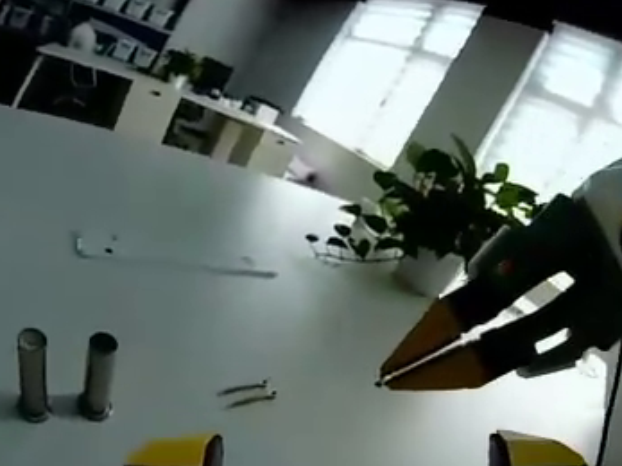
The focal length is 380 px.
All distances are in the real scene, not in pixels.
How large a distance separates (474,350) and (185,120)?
15.226 feet

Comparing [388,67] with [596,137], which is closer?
[596,137]

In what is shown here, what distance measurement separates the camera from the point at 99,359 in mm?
194

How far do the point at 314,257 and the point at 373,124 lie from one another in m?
3.043

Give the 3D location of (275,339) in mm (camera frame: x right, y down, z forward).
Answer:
(-41, 118, 412)

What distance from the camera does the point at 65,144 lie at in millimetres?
622

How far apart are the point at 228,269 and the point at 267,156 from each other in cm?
299.5

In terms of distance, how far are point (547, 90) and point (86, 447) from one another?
3.021 m

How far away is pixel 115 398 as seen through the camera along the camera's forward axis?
0.234 m

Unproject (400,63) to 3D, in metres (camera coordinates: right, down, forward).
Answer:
(0.841, -1.693, 3.427)

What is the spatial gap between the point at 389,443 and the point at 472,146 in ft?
8.724

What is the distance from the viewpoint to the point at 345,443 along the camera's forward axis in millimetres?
304

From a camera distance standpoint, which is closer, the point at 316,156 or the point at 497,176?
the point at 497,176

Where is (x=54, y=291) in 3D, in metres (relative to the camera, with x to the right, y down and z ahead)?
(-0.241, 0.047, 0.294)

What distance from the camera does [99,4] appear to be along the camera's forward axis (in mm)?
3745

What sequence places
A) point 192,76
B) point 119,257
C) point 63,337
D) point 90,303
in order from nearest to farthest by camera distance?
point 63,337
point 90,303
point 119,257
point 192,76

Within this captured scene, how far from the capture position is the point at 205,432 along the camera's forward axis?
24.9 cm

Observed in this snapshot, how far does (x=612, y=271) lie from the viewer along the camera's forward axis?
0.435 feet

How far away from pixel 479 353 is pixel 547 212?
78 millimetres

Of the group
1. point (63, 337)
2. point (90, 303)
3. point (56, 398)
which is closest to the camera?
point (56, 398)

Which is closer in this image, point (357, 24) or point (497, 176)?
point (497, 176)

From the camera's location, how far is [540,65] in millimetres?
2310

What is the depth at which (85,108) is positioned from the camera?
3.744m
